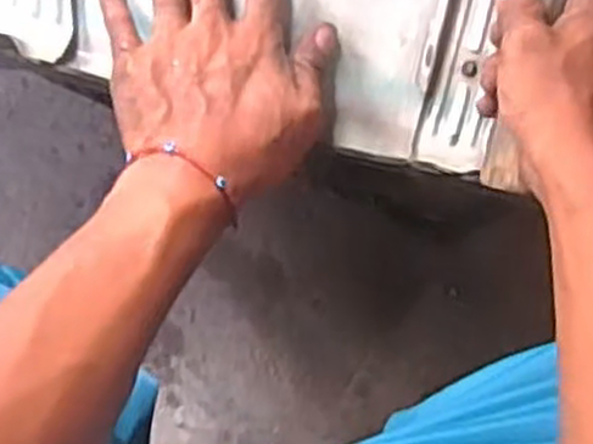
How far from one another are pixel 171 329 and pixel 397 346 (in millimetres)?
181

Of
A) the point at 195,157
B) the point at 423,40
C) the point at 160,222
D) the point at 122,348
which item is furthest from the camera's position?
the point at 423,40

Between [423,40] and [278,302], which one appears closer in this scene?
[423,40]

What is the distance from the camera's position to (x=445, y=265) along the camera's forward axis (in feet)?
2.40

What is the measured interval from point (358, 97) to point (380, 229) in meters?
0.20

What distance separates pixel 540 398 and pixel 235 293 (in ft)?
1.09

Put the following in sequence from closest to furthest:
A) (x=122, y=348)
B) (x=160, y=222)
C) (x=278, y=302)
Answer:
(x=122, y=348), (x=160, y=222), (x=278, y=302)

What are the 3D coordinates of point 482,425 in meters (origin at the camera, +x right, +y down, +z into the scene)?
(0.091, 0.099, 0.457)

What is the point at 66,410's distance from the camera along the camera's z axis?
14.36 inches

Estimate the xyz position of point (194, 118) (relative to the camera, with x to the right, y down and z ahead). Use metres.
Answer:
(-0.055, -0.056, 0.497)

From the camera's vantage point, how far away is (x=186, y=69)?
1.656 ft

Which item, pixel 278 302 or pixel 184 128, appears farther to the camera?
pixel 278 302

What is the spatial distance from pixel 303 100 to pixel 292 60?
30 millimetres

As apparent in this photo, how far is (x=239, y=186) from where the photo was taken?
498mm

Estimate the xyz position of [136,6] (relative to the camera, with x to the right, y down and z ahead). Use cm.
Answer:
(-9.6, -13.0, 55.0)

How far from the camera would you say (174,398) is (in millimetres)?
753

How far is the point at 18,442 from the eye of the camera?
0.34 m

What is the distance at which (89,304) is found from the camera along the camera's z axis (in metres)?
0.40

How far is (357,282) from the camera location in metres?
0.74

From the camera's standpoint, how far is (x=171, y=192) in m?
0.46

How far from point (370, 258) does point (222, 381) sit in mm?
152

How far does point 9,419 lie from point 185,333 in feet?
1.32
